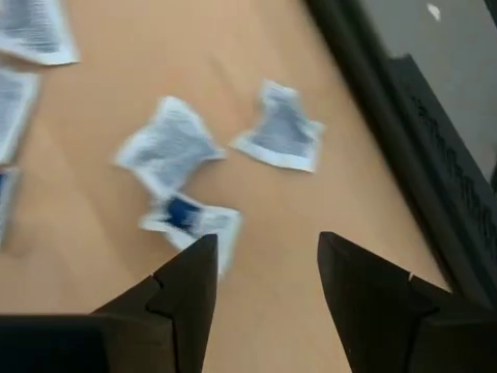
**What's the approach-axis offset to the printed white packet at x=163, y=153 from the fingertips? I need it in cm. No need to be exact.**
7 centimetres

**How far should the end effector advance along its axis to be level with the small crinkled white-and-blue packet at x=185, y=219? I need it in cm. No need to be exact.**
7 centimetres

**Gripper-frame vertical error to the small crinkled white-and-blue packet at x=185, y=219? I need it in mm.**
Down 23 millimetres

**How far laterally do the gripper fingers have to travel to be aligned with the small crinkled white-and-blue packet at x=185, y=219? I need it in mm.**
Left 36 millimetres

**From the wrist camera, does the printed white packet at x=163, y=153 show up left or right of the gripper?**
Left

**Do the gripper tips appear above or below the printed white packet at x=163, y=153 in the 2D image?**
Below

